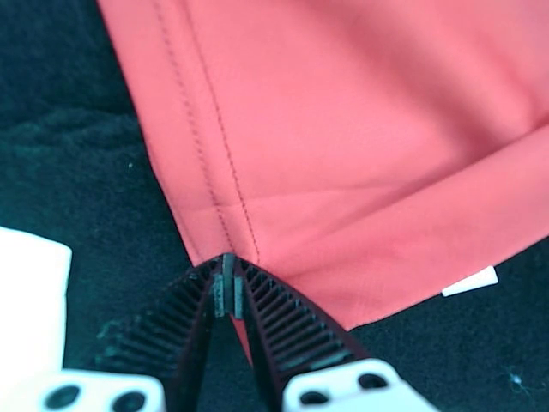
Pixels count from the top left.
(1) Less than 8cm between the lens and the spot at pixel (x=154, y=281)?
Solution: No
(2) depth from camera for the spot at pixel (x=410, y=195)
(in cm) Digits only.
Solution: 13.9
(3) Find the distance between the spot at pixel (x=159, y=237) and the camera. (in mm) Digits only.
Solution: 143
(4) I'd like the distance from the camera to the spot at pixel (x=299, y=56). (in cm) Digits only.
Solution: 12.7
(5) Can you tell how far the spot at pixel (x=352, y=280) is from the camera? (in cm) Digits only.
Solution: 14.1
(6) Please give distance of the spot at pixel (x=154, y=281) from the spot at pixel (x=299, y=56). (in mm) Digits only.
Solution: 96
